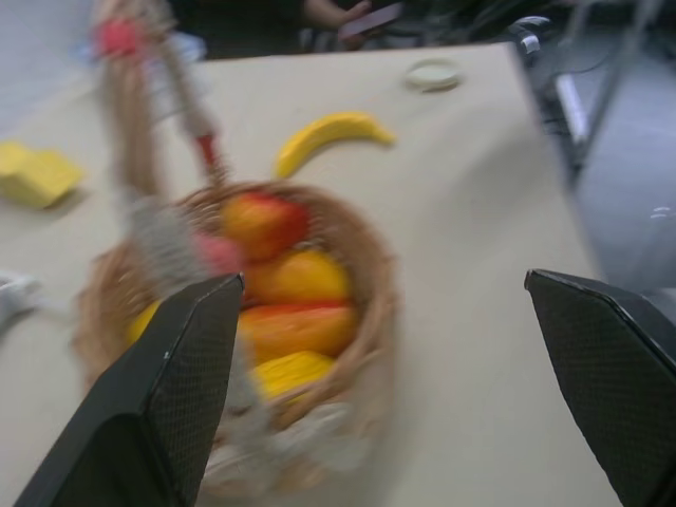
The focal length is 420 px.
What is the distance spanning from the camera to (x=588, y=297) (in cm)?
7.8

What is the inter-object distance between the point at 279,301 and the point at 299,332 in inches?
1.78

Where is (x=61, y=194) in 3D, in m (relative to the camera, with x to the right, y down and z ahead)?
(-0.317, -0.069, 0.472)

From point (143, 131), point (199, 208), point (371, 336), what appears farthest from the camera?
point (199, 208)

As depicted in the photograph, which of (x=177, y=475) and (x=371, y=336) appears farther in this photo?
(x=371, y=336)

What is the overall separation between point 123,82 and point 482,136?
438mm

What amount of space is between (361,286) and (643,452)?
0.757 feet

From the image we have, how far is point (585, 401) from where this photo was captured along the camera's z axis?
0.079m

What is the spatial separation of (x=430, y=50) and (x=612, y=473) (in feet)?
2.312

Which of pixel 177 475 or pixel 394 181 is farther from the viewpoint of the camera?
pixel 394 181

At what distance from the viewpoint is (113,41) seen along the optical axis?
120 millimetres

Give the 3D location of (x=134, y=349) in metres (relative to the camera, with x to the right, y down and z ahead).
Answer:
(-0.032, 0.015, 0.065)

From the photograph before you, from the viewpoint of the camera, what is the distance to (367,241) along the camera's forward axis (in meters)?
0.285

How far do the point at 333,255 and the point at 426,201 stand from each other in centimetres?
14.4

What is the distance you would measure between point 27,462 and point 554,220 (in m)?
0.454

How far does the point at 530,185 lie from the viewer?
16.36 inches

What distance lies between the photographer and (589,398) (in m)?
0.077

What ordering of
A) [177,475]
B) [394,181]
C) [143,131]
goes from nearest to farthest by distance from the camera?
[177,475] → [143,131] → [394,181]

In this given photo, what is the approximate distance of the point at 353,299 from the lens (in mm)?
299

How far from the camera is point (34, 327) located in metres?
0.352

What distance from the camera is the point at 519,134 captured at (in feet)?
1.569

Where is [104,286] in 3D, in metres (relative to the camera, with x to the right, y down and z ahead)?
(-0.149, 0.020, 0.263)

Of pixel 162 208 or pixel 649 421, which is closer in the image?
pixel 649 421
